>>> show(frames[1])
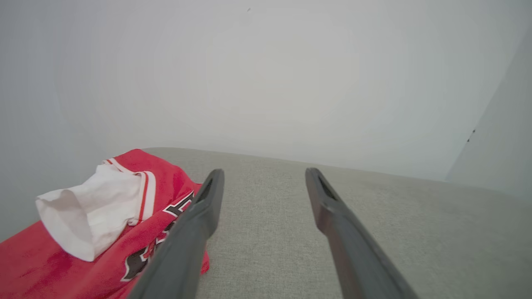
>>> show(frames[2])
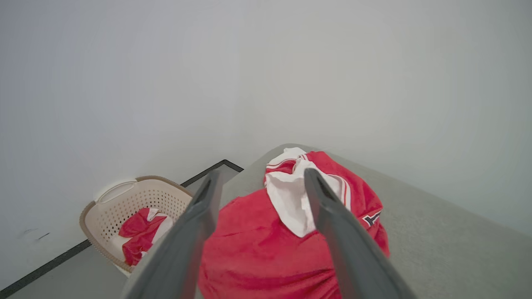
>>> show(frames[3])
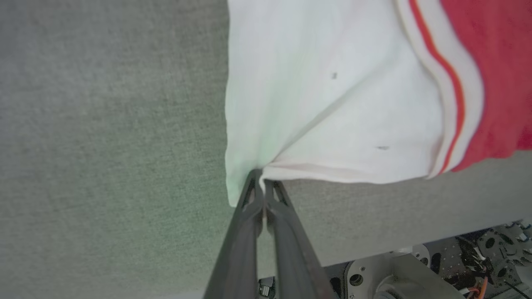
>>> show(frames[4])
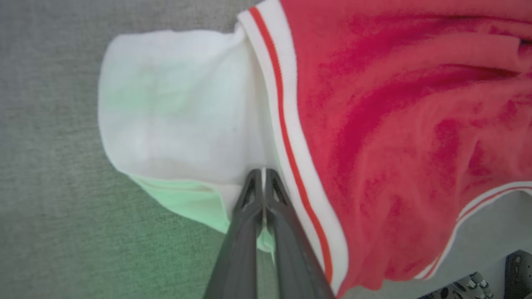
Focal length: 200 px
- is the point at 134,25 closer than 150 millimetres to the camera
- yes
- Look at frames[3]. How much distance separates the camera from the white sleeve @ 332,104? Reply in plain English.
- From the lens, the white sleeve @ 332,104 is about 100 millimetres away.
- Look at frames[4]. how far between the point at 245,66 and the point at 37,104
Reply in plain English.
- distance from the point at 245,66 to the point at 37,104 is roughly 98 millimetres
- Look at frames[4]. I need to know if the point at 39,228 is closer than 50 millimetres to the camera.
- no
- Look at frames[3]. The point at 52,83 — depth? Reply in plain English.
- The distance from the camera to the point at 52,83 is 93 millimetres.
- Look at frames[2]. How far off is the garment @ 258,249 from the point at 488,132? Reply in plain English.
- distance from the point at 488,132 to the garment @ 258,249 is roughly 627 millimetres
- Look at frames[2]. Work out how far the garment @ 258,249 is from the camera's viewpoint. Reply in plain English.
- The depth at the garment @ 258,249 is 259 millimetres.
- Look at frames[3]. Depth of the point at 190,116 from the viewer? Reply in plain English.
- The distance between the lens and the point at 190,116 is 102 millimetres.
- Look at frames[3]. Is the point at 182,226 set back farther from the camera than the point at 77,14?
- yes
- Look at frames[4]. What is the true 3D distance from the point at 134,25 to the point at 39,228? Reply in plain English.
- The Euclidean distance from the point at 134,25 to the point at 39,228 measures 106 millimetres.
